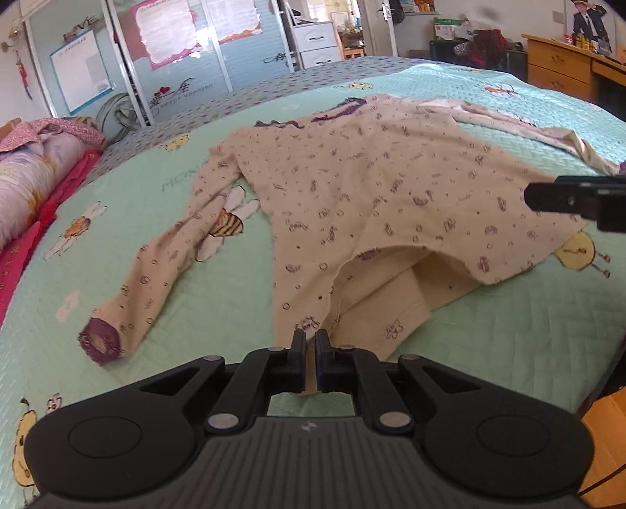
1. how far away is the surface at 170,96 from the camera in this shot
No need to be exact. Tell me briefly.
Close to 180 centimetres.
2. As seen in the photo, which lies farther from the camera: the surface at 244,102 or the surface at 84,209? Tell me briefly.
It's the surface at 244,102.
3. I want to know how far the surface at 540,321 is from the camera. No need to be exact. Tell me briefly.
The surface at 540,321 sits about 15 centimetres away.
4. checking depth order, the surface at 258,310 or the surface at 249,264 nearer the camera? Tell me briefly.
It looks like the surface at 258,310 is nearer.
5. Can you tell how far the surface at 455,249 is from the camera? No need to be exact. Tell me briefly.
21 centimetres or so.
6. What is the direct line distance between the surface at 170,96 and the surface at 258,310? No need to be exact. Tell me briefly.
Just about 231 centimetres.
